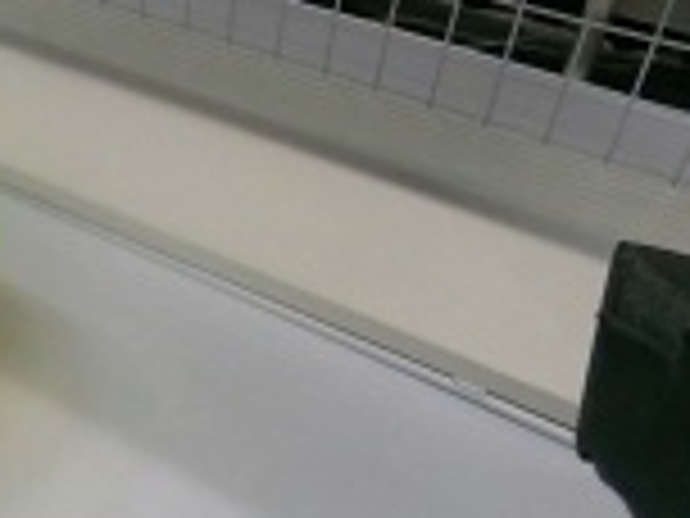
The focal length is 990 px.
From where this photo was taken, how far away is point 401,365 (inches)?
I'd estimate 12.9 in.
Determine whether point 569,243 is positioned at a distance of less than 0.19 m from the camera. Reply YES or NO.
NO.
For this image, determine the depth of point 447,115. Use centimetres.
It's 45.1 cm away.
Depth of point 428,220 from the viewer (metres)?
Around 0.381 m.
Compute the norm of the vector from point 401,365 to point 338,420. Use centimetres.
~3.3 cm
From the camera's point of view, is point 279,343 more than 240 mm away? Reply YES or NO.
YES.
